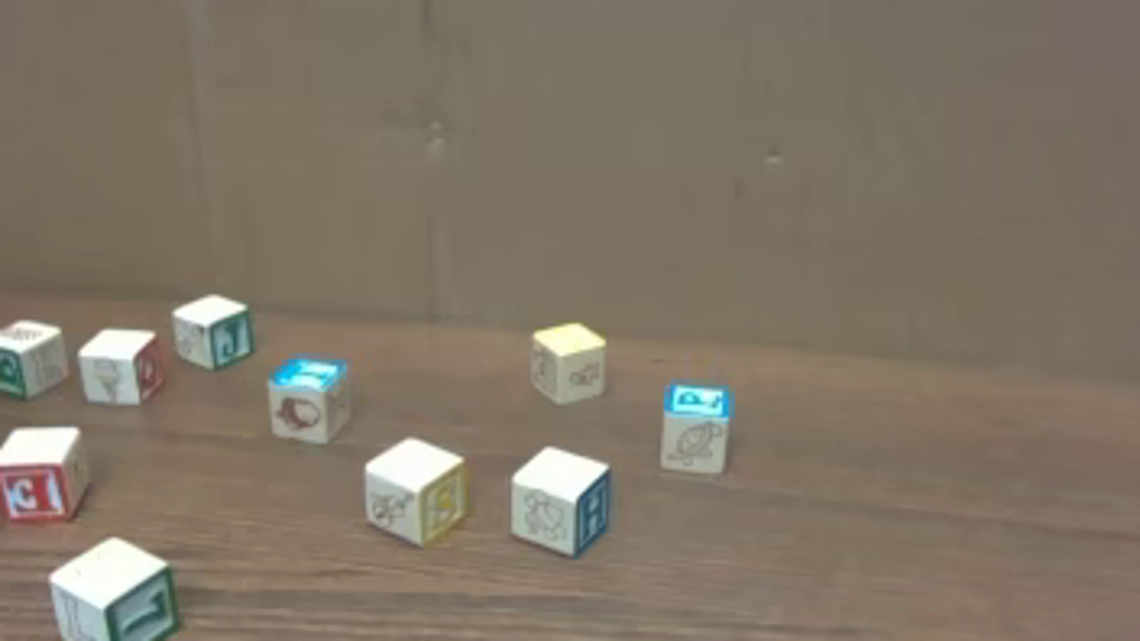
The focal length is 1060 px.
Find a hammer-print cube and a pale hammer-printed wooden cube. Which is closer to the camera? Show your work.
Hammer-print cube: at (43, 461), depth ≈ 44.2 cm
Pale hammer-printed wooden cube: at (114, 587), depth ≈ 36.5 cm
Compare the depths: 36.5 < 44.2
Closer: pale hammer-printed wooden cube
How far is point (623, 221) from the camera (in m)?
0.612
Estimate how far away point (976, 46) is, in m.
0.536
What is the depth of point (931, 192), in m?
0.572
